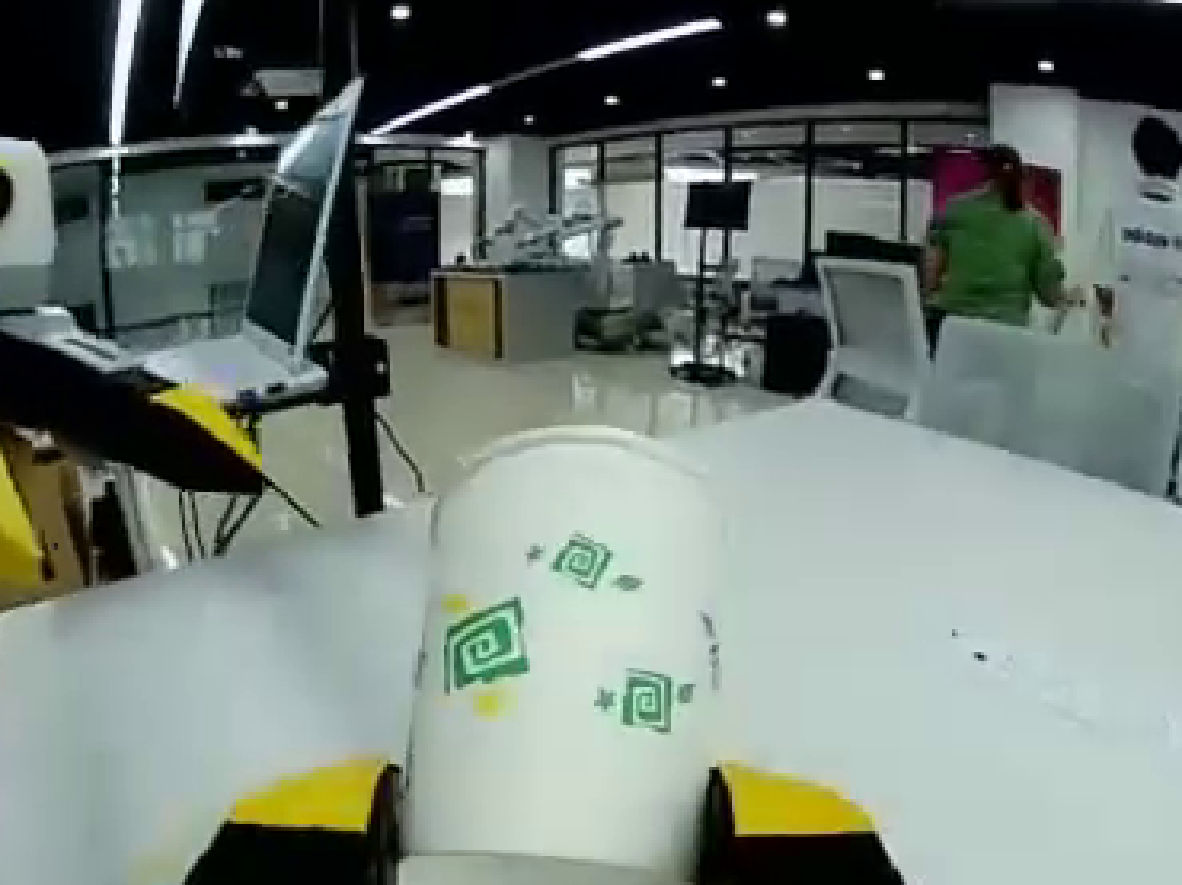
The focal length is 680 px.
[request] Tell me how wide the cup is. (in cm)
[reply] 5.2
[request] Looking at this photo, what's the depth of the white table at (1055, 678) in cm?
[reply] 35.7
